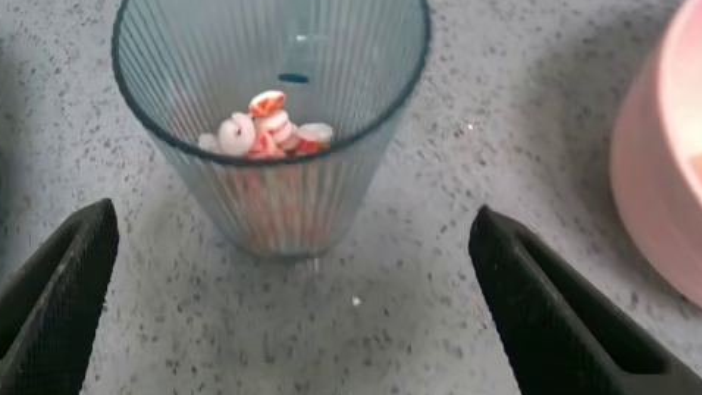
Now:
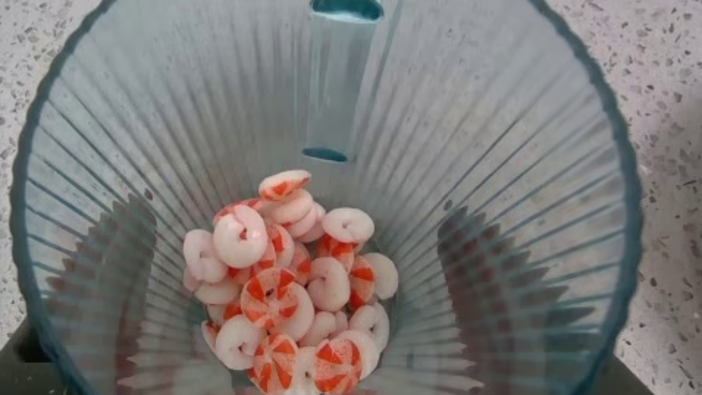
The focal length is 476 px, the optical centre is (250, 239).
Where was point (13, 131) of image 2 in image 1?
[68, 77]
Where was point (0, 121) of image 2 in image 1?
[57, 71]
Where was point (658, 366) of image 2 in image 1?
[542, 215]
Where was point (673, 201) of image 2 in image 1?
[554, 105]
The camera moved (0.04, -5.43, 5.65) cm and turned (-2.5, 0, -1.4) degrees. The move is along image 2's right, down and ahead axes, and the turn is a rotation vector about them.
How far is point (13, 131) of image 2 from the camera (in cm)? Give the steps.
Match in image 1: (68, 77)
Lens distortion: small
Without the rotation = (68, 77) rotated by (2.5, 0, 1.4) degrees = (69, 49)
Parallax in y = 49 - 131 = -82 px
Pixels from centre = 49 - 239 = -190 px
Depth = (focal length * move down - pixels from centre * move ahead) / parallax = (476 * (-5.43) - (-190) * 5.65) / (-82) = (-2584.68 - (-1073.5)) / (-82) = -1511.18 / (-82) = 18.4 cm
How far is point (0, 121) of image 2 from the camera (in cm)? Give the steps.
Match in image 1: (57, 71)
Lens distortion: small
Without the rotation = (57, 71) rotated by (2.5, 0, 1.4) degrees = (58, 42)
Parallax in y = 42 - 121 = -79 px
Pixels from centre = 42 - 239 = -197 px
Depth = (focal length * move down - pixels from centre * move ahead) / parallax = (476 * (-5.43) - (-197) * 5.65) / (-79) = (-2584.68 - (-1113.05)) / (-79) = -1471.63 / (-79) = 18.6 cm
